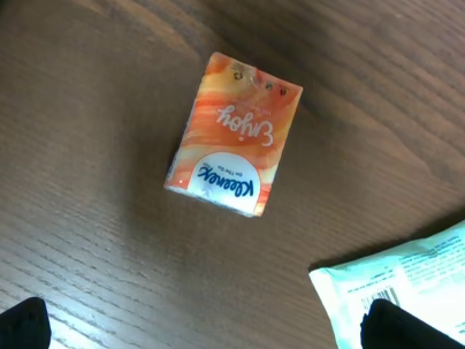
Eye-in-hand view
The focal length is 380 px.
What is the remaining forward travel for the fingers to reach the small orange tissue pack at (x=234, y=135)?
11 cm in the pointing direction.
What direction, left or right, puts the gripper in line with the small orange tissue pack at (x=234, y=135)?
Hmm, right.
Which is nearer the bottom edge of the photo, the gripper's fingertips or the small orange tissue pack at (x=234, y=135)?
The gripper's fingertips are nearer the bottom of the photo than the small orange tissue pack at (x=234, y=135).
